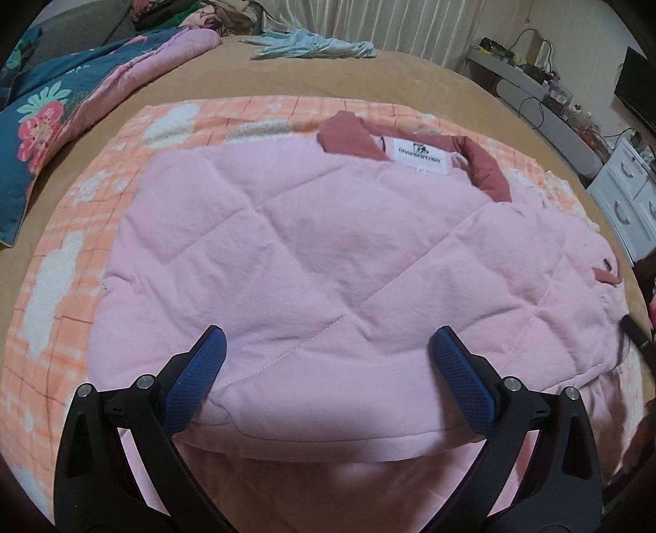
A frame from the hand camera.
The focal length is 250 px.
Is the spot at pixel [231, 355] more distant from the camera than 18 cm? No.
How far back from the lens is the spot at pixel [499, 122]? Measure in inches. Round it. 21
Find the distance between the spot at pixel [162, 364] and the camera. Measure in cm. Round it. 9
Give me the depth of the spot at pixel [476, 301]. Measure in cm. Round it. 11
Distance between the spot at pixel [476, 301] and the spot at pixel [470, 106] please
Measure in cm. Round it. 74
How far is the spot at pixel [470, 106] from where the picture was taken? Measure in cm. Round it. 55
